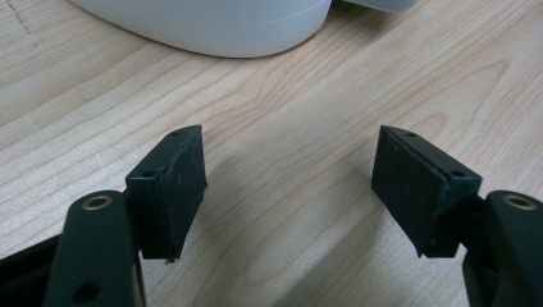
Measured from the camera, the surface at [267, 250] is 0.094 m away.
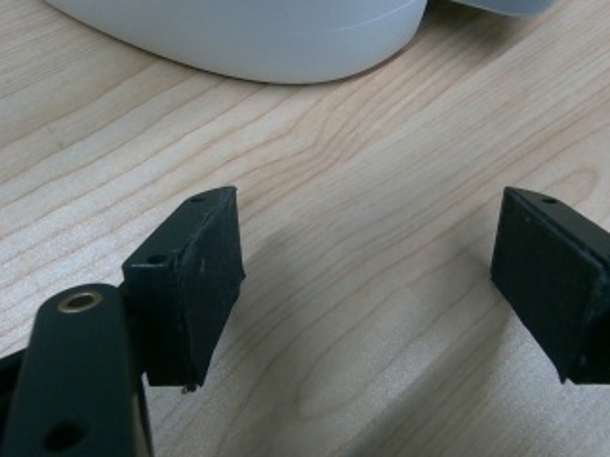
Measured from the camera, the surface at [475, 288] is 0.100 m away.
